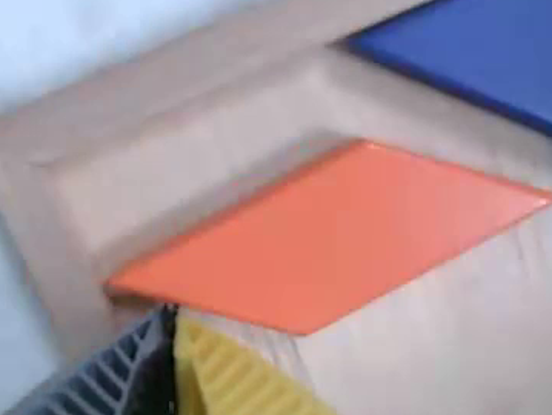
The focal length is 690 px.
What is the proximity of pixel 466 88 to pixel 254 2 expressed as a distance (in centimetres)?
3.9

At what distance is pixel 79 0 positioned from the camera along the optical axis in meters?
0.117

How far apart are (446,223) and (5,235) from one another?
0.255 ft

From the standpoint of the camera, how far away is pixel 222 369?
10.9 centimetres

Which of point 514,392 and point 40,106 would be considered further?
point 514,392

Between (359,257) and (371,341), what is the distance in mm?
20

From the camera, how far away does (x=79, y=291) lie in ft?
0.390

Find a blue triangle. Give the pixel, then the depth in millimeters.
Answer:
[546, 43], 120 millimeters

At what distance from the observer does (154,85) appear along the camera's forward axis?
113mm

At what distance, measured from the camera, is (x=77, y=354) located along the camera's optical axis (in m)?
0.120

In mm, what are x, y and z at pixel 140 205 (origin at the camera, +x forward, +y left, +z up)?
(121, 24, 0)

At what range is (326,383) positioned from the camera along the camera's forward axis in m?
0.132

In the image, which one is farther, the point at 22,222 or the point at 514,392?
the point at 514,392

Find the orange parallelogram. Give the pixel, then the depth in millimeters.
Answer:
(337, 232), 120 millimeters

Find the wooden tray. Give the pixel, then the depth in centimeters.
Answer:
(166, 102), 11.4 centimeters

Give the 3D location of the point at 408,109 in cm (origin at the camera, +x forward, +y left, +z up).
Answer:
(12.5, -2.3, 1.7)

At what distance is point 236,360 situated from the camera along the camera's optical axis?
11.1 centimetres

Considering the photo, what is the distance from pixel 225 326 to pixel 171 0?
59 mm

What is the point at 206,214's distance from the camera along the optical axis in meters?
0.123
